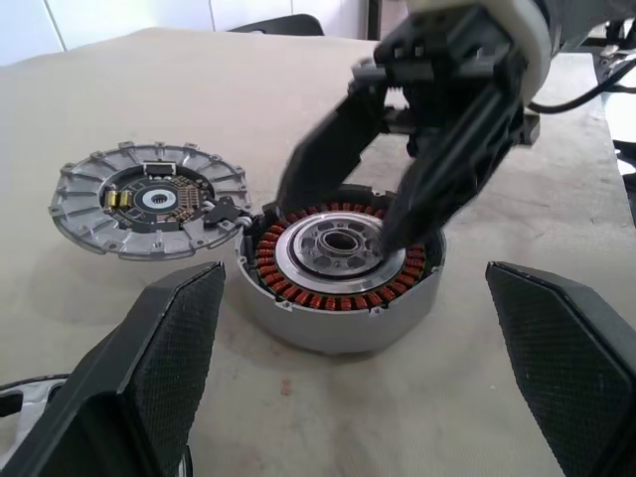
The direct distance between the lid at (150,198) and the motor housing at (342,264) works out to 96 millimetres.
The direct distance between the spot at pixel (588,344) and the spot at pixel (577,357) works out to 4 millimetres.
The direct distance between the spot at pixel (94,231) and the spot at pixel (517,188) works out to 255 millimetres.
The direct distance between the spot at pixel (456,358) and the spot at pixel (497,214) works out to 118 millimetres.
Weighing the spot at pixel (577,357) against the motor housing at (342,264) for camera distance, the nearer is the spot at pixel (577,357).
Relative to the camera, the lid at (150,198) sits at a depth of 183 millimetres.
The spot at pixel (517,188) lies at roughly 263 millimetres from the camera.
The estimated depth of the spot at pixel (588,344) from the camera is 64 millimetres.
